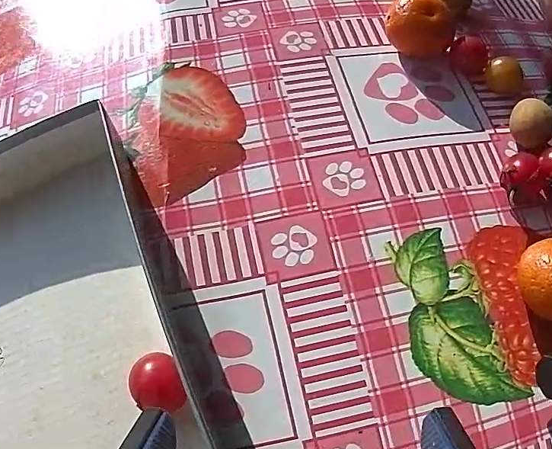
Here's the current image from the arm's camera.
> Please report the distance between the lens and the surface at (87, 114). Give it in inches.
7.6 inches
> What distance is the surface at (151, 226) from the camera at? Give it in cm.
20.5 centimeters
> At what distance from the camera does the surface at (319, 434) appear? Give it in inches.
6.6 inches
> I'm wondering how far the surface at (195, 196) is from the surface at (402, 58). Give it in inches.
5.5 inches
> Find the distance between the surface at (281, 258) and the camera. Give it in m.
0.198 meters
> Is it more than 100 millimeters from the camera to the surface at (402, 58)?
yes
